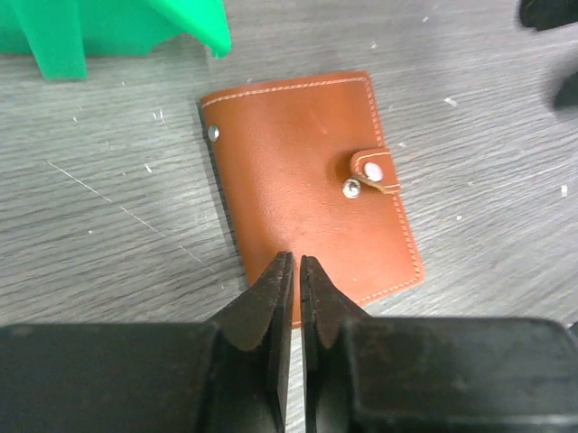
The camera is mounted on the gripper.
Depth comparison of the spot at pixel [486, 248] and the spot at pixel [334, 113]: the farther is the spot at pixel [486, 248].
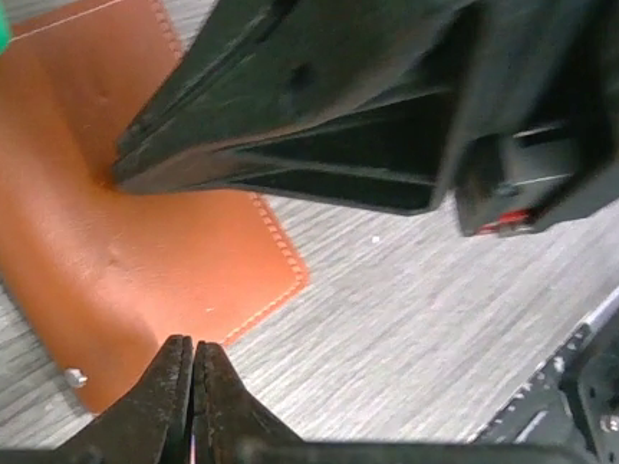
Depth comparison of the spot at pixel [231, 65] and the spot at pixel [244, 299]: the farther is the spot at pixel [244, 299].
